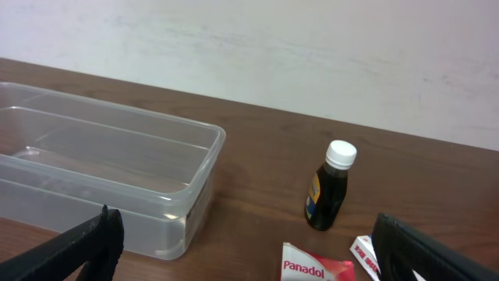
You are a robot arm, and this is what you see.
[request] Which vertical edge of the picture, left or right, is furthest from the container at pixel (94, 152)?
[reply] right
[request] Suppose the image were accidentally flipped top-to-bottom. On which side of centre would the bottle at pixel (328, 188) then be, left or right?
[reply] right
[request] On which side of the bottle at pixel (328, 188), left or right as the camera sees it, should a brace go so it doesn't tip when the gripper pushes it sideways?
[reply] right
